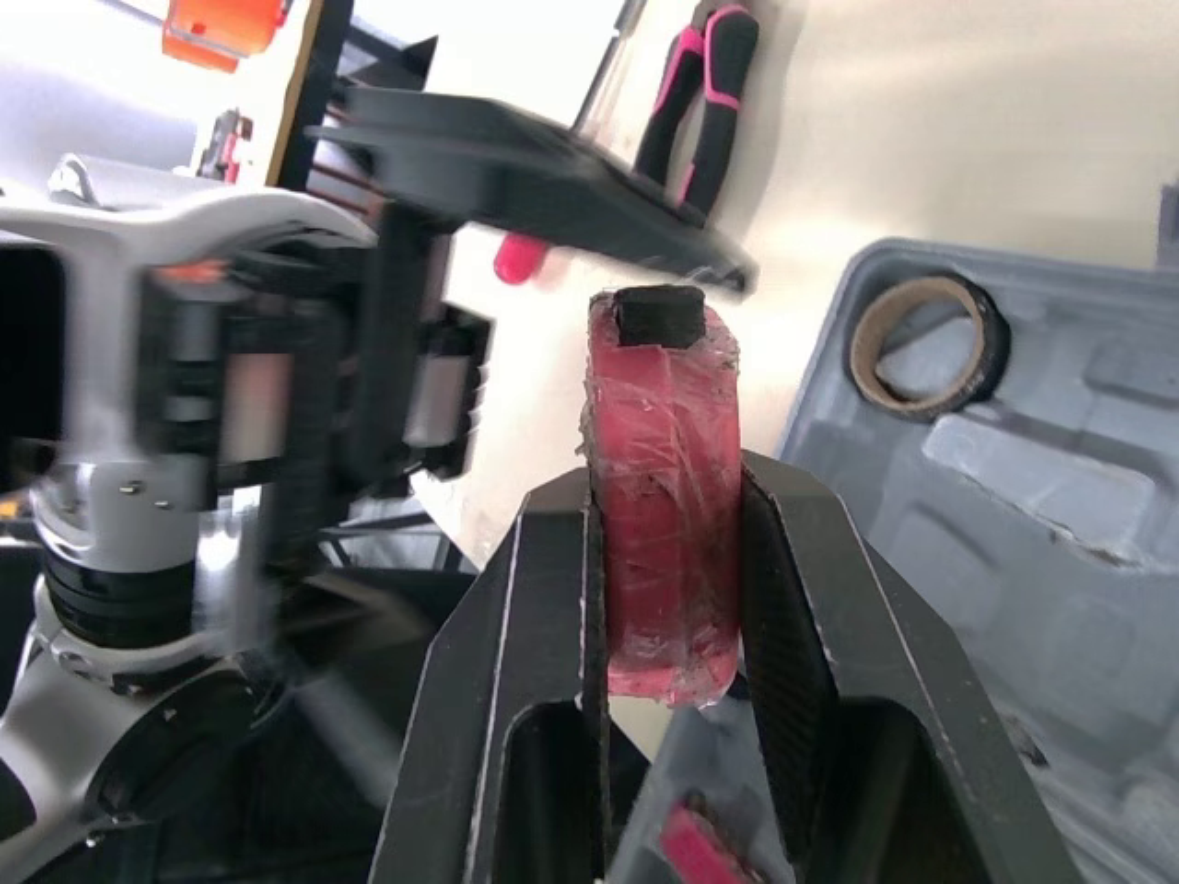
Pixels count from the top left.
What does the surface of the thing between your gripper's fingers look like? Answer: Wrinkled, scuffed clear film over red
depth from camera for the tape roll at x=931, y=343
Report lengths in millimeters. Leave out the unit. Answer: 200
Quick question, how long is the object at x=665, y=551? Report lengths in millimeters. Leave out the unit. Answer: 51
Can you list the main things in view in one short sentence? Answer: I can see a red object in my gripper, a second robot arm, a tool with pink-and-black handles, a grey case and a roll of black tape.
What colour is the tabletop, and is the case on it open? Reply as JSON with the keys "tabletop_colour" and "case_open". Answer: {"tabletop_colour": "pale beige", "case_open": true}
